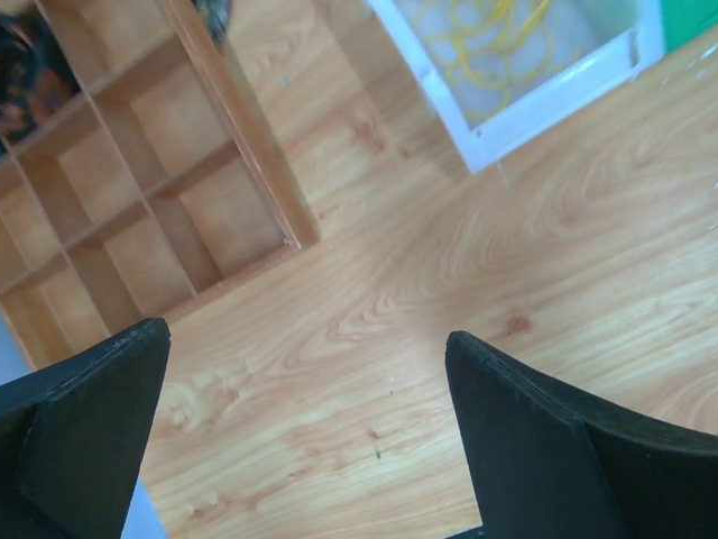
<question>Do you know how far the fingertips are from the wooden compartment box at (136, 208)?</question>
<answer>264 mm</answer>
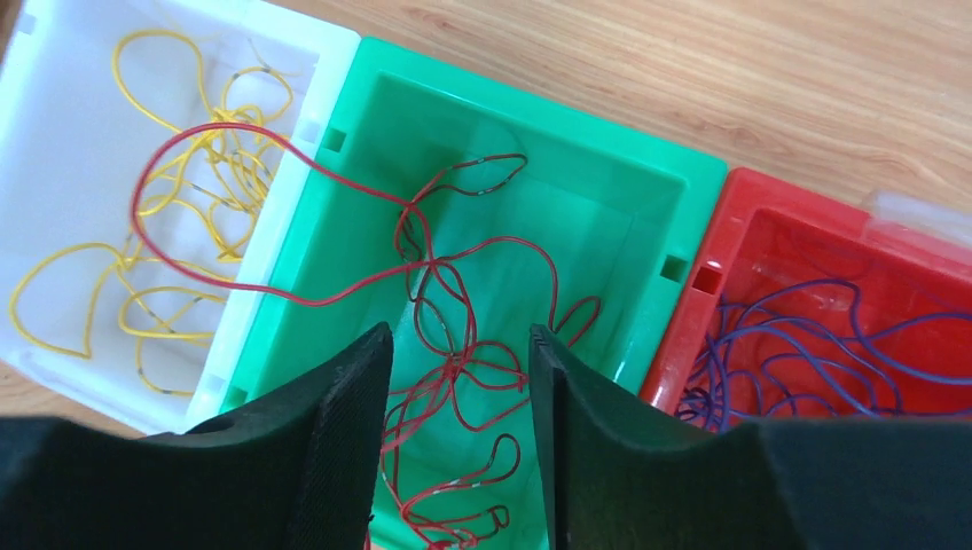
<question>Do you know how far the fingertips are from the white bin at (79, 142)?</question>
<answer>178 mm</answer>
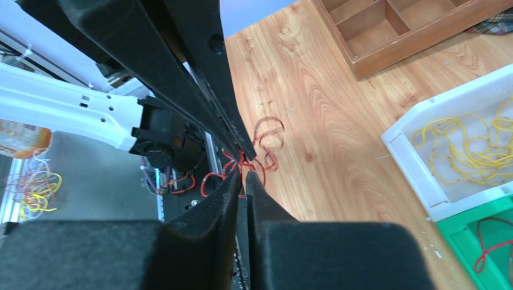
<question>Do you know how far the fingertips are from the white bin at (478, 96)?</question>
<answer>317 mm</answer>
